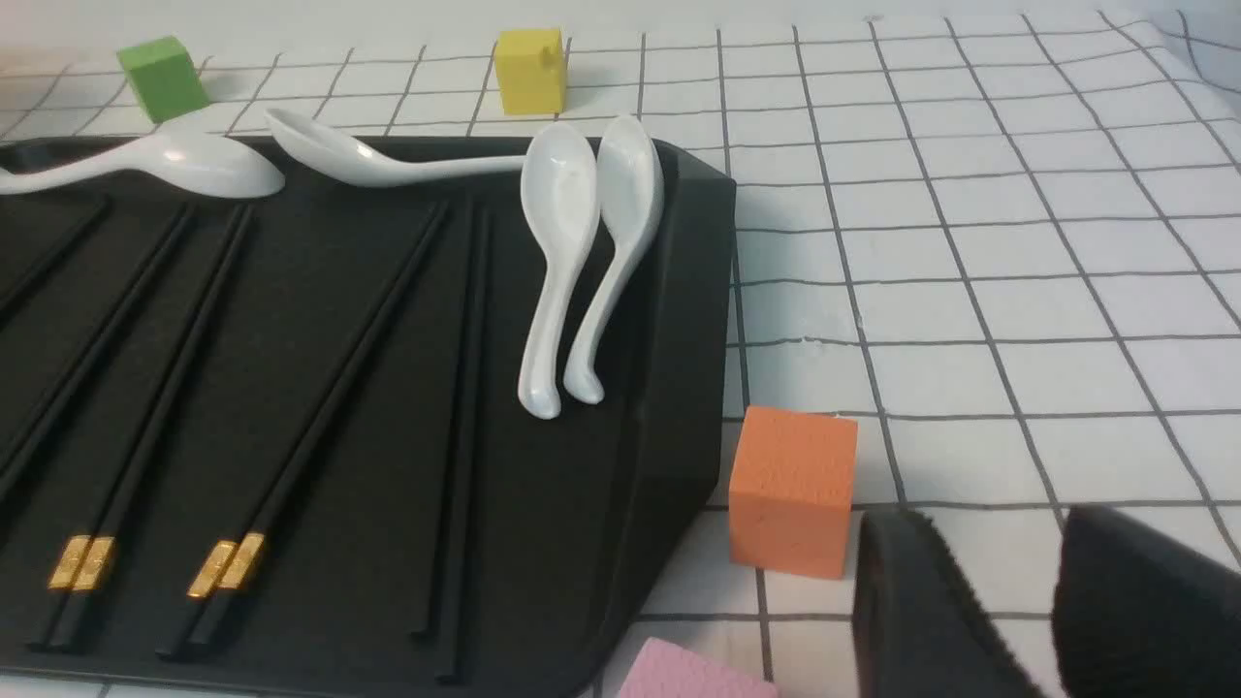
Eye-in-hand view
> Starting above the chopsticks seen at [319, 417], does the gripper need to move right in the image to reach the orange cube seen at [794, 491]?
yes
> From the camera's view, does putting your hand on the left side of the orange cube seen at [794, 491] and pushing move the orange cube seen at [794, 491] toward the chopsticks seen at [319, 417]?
no
